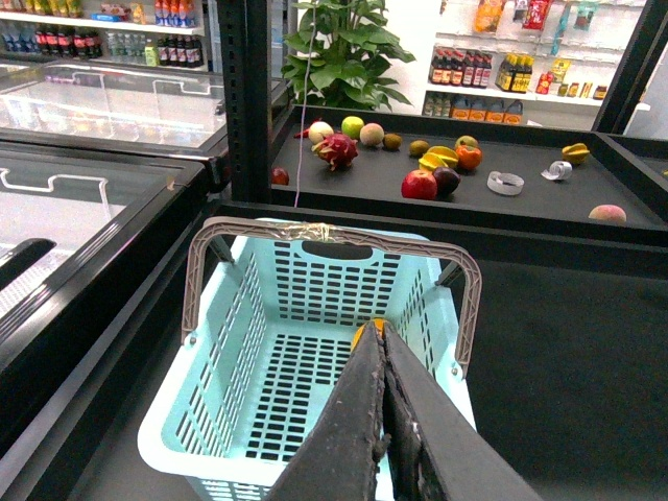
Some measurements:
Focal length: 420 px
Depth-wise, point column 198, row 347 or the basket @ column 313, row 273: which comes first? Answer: Point column 198, row 347, it seems.
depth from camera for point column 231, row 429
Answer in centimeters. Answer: Around 53 centimeters.
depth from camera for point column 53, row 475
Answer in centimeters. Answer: I'd say 44 centimeters.
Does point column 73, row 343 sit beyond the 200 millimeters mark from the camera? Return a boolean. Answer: true
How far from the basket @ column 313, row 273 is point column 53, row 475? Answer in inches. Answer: Estimated: 16 inches.
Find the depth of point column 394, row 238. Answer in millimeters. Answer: 394 millimeters from the camera.
